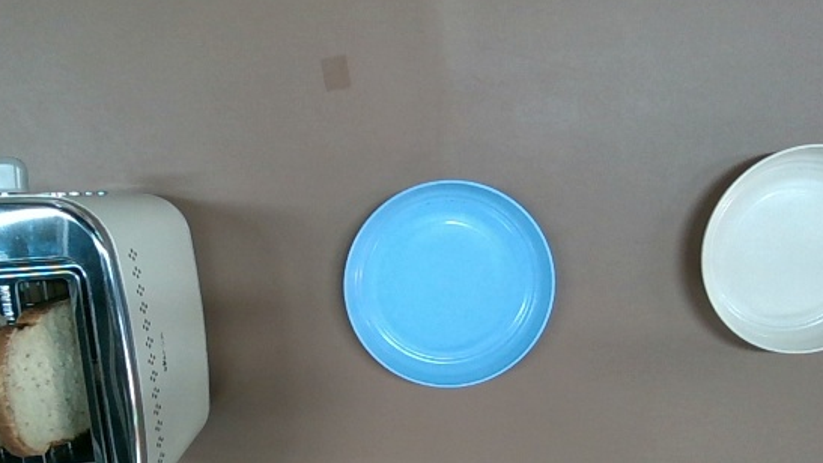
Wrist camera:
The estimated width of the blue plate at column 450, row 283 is twenty centimetres.
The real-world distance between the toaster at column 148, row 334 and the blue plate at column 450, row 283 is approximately twenty-eight centimetres.
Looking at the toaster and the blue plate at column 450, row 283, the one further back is the blue plate.
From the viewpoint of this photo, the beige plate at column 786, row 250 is fifty-five centimetres away.
